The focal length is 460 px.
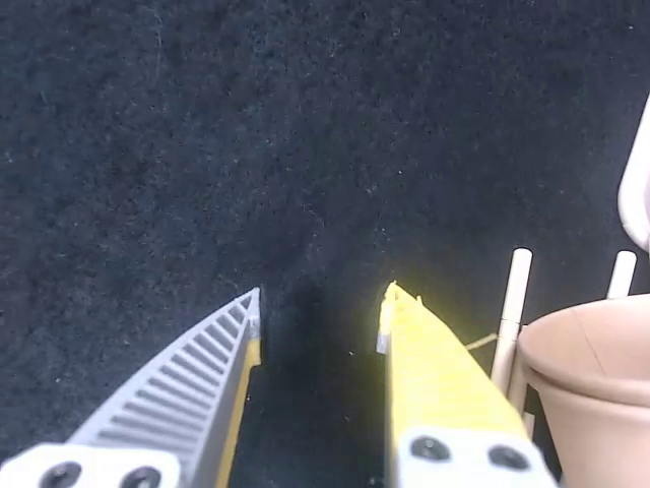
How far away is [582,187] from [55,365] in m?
0.191

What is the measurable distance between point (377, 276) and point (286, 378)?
46 millimetres

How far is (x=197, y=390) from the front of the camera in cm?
9.7

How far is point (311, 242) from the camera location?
0.157 metres

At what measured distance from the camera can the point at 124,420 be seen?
8.8 cm

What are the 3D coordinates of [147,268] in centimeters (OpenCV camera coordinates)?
(-5.8, 0.8, 15.1)

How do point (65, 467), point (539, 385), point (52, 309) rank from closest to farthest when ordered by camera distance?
point (65, 467), point (539, 385), point (52, 309)

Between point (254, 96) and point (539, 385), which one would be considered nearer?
point (539, 385)

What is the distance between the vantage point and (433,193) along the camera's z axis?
163 millimetres

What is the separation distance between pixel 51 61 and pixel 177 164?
0.177 ft

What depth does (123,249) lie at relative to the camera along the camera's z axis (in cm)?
15.1

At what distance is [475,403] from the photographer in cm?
9.1

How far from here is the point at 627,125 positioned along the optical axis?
173mm

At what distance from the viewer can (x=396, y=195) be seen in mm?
162

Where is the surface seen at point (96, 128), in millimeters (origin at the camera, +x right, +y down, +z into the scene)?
(-76, -39, 154)

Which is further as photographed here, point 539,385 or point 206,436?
point 539,385

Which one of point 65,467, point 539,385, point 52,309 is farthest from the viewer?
point 52,309

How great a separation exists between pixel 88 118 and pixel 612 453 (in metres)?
0.180

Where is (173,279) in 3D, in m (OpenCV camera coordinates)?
(-0.050, 0.011, 0.152)

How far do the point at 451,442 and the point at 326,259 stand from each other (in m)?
0.085

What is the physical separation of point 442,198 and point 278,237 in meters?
0.060

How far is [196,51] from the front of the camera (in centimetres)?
15.9

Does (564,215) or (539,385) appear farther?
(564,215)
